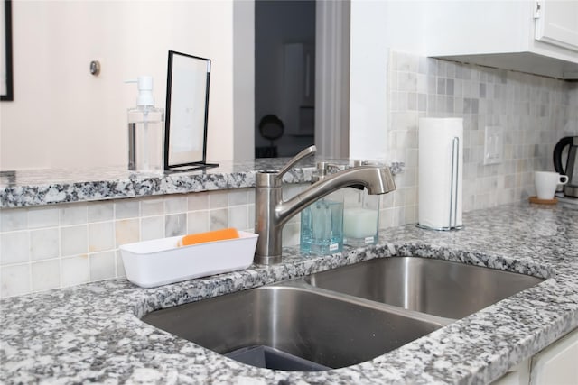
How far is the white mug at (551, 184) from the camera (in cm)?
216.2
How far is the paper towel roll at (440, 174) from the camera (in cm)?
160.2
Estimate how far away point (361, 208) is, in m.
1.380
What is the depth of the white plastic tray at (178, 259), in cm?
105.7
